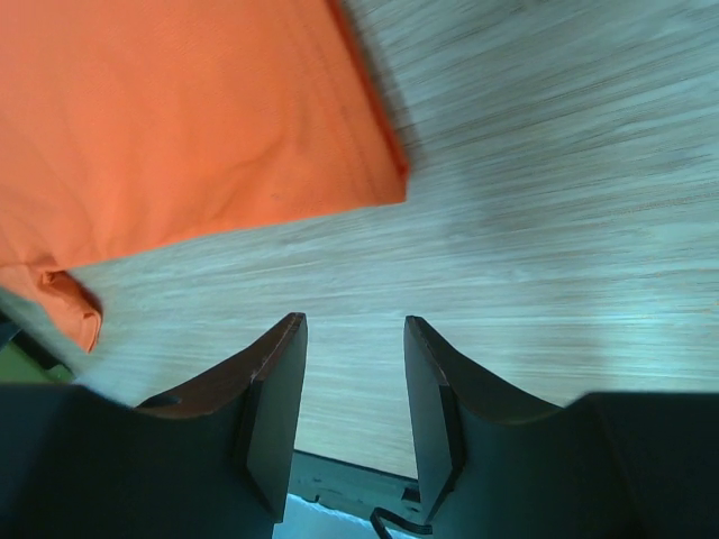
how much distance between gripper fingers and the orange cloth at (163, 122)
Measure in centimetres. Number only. 12.9
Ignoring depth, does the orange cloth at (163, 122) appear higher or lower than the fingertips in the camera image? higher
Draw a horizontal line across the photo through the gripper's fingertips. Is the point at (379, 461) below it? yes
